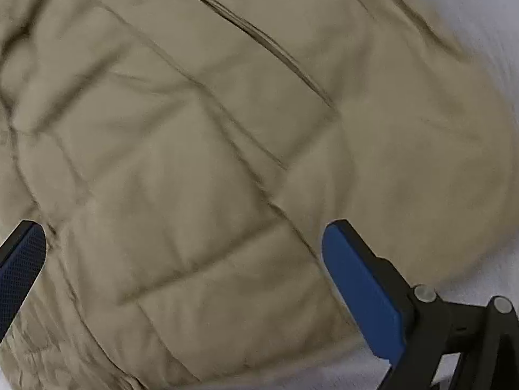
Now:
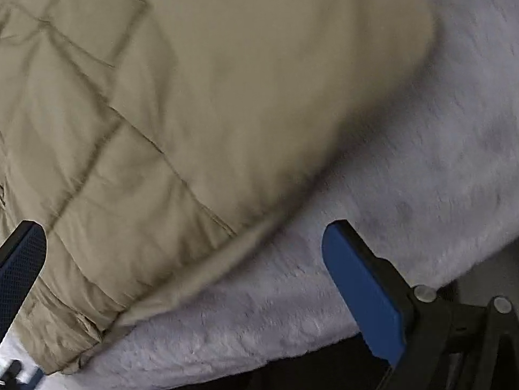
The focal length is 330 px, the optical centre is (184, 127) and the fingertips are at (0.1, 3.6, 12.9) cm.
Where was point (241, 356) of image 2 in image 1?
out of view
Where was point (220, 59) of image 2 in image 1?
[403, 192]
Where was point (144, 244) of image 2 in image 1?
[269, 335]
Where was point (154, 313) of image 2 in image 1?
[230, 386]
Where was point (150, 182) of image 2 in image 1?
[293, 281]
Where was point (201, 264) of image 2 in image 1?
[314, 352]
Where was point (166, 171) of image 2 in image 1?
[315, 274]
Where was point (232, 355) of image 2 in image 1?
out of view
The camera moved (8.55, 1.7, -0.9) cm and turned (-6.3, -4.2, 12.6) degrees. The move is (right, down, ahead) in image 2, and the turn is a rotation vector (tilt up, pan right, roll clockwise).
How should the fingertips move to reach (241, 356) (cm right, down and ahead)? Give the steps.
Match in image 1: out of view, so can't triangulate
Depth ≈ 17.5 cm
Right of the camera ≈ 3.7 cm
Down from the camera ≈ 14.9 cm
Offset = (right, down, depth) - fingertips = (3.7, 14.9, 17.5) - (0.1, 3.6, 12.9) = (3.6, 11.3, 4.6) cm
If I closed now, would that point be between the fingertips? no
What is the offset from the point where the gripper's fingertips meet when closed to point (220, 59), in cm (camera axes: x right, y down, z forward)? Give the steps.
Match in image 1: (403, 192)
Lens distortion: too large to triangulate
Depth ≈ 11.3 cm
Right of the camera = (x - centre x) · depth / focal length = (220 - 184) · 11.3 / 330 = 1.2 cm
Down from the camera = (y - centre y) · depth / focal length = (59 - 127) · 11.3 / 330 = -2.3 cm
Offset = (right, down, depth) - fingertips = (1.2, -2.3, 11.3) - (0.1, 3.6, 12.9) = (1.1, -5.9, -1.6) cm
If I closed now, would that point be between the fingertips? no
